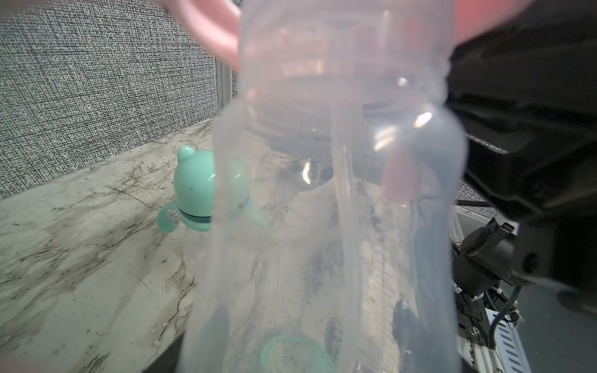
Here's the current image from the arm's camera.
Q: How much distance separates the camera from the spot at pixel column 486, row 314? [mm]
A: 365 mm.
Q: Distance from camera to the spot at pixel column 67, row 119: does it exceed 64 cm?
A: No.
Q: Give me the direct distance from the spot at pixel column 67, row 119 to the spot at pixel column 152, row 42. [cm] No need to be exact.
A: 23 cm.
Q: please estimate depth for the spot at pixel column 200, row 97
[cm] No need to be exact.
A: 64 cm.
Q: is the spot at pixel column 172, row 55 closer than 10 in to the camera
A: No.
